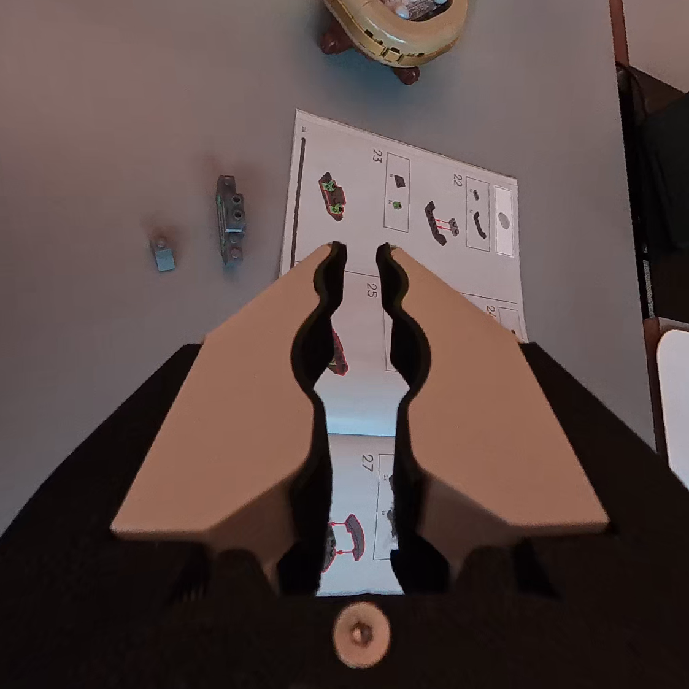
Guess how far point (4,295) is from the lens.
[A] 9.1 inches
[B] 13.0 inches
[A] 9.1 inches

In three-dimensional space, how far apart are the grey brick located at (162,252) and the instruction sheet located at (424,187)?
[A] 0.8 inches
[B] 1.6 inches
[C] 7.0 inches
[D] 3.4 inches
[C] 7.0 inches

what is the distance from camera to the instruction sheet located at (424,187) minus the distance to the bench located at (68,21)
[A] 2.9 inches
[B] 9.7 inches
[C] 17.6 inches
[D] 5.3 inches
[A] 2.9 inches

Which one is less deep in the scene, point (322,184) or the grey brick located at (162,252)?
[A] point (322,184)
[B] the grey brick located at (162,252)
[B] the grey brick located at (162,252)

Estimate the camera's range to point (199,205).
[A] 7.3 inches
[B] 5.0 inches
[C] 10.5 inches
[C] 10.5 inches

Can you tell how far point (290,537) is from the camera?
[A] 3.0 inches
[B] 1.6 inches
[A] 3.0 inches

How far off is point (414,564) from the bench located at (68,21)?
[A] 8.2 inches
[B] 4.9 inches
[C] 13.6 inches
[C] 13.6 inches

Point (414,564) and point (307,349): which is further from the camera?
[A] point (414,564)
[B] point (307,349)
[A] point (414,564)

